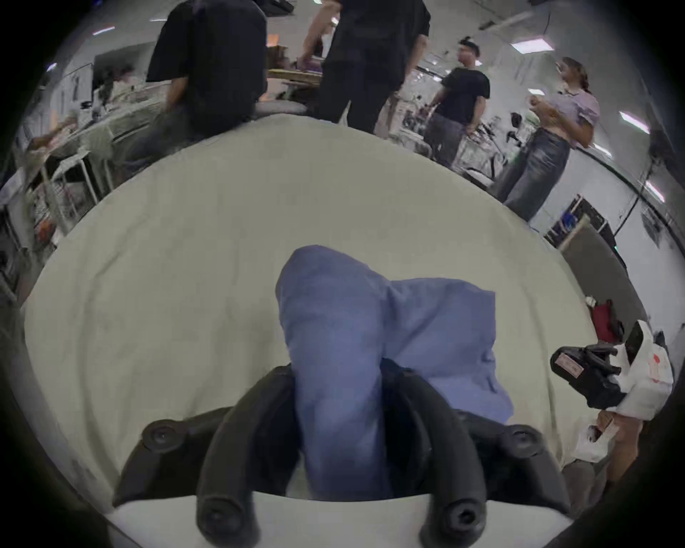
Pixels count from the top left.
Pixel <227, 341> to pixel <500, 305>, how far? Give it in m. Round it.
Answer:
0.38 metres.
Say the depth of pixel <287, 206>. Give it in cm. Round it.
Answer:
28 centimetres.
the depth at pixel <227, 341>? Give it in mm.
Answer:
153 millimetres.
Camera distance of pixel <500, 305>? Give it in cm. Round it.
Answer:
27 centimetres.
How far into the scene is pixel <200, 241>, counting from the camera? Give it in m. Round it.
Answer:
0.20 metres.
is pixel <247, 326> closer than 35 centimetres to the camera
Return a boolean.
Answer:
True
